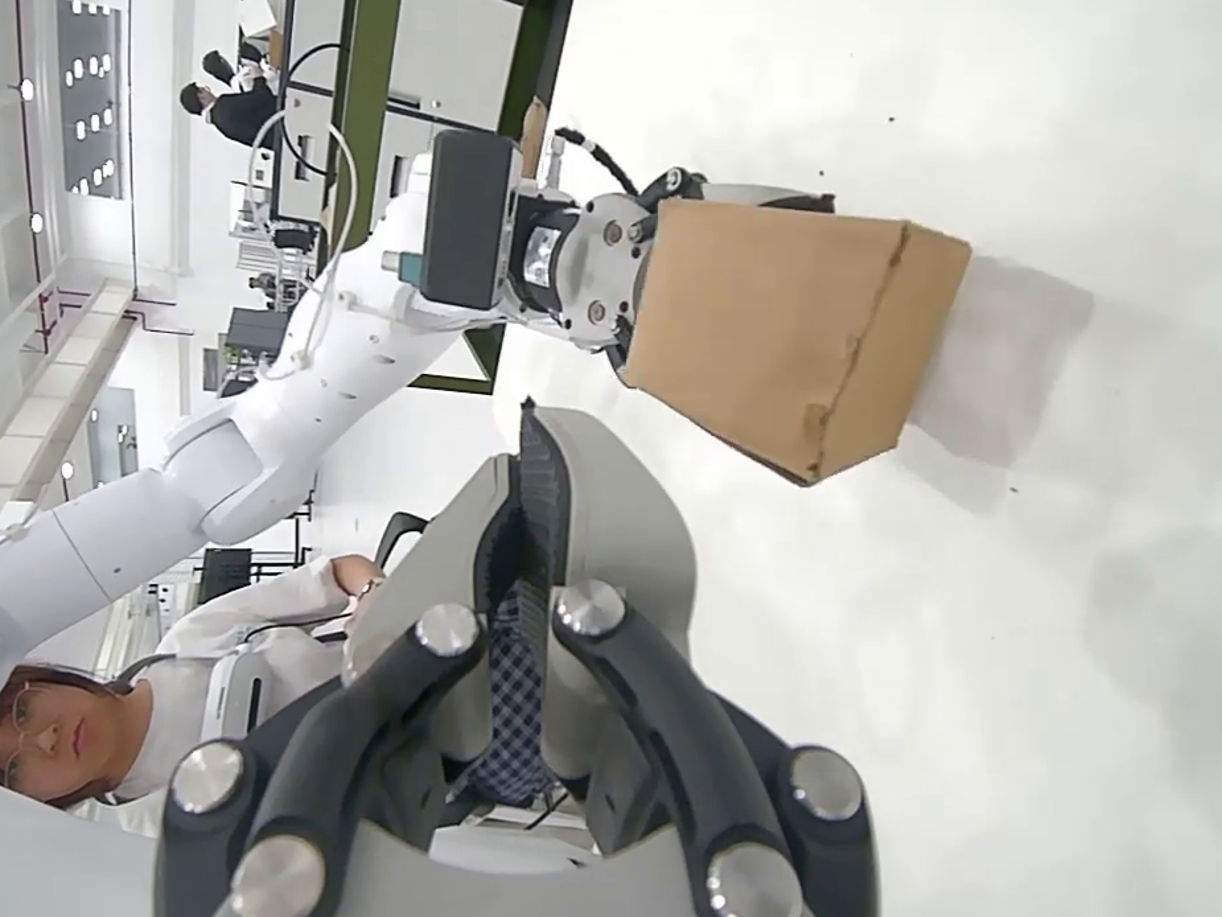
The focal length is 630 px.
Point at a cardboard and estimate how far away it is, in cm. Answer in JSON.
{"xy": [782, 330], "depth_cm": 19.8}
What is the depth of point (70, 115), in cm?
542.7
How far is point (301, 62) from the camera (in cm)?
130.6
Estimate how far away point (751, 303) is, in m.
0.203
